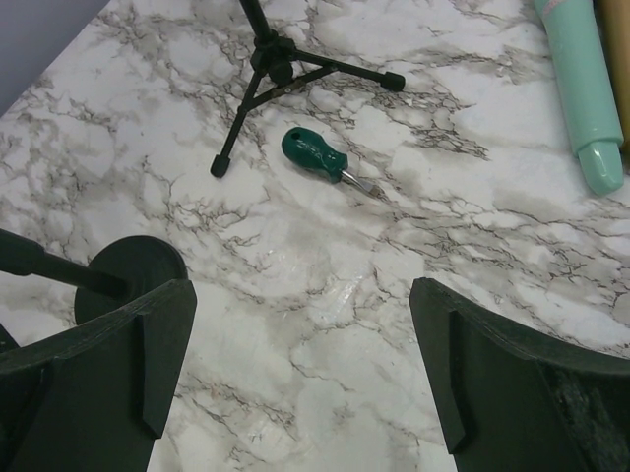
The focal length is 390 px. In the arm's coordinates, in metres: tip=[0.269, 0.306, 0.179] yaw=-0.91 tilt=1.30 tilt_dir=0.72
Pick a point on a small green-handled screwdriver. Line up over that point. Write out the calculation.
Small green-handled screwdriver: at (305, 147)
Going straight down, the gripper lands at: (358, 347)
Offset right in the image ≈ -0.031 m
Offset up in the image ≈ 0.164 m
Image right, in the arm's axes = (cos(yaw), sin(yaw)) = (cos(-0.91), sin(-0.91)) = (0.614, -0.790)
Image up, in the arm's axes = (-sin(yaw), cos(yaw)) = (0.790, 0.614)
Move = offset right × image right + offset up × image up = -0.031 × (0.614, -0.790) + 0.164 × (0.790, 0.614) = (0.111, 0.125) m
New position = tip + move = (0.269, 0.306) + (0.111, 0.125) = (0.380, 0.431) m
Length of the move = √(0.111² + 0.125²) = 0.167 m
Lined up already (within 0.02 m)? 0.167 ≥ 0.02, so no
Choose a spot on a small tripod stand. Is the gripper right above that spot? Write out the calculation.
Small tripod stand: at (274, 54)
Going straight down, the gripper lands at: (358, 347)
Offset right in the image ≈ -0.049 m
Offset up in the image ≈ 0.240 m
Image right, in the arm's axes = (cos(yaw), sin(yaw)) = (cos(-0.91), sin(-0.91)) = (0.614, -0.790)
Image up, in the arm's axes = (-sin(yaw), cos(yaw)) = (0.790, 0.614)
Move = offset right × image right + offset up × image up = -0.049 × (0.614, -0.790) + 0.240 × (0.790, 0.614) = (0.160, 0.186) m
New position = tip + move = (0.269, 0.306) + (0.160, 0.186) = (0.429, 0.492) m
Length of the move = √(0.160² + 0.186²) = 0.245 m
Lined up (within 0.02 m)? 0.245 ≥ 0.02, so no
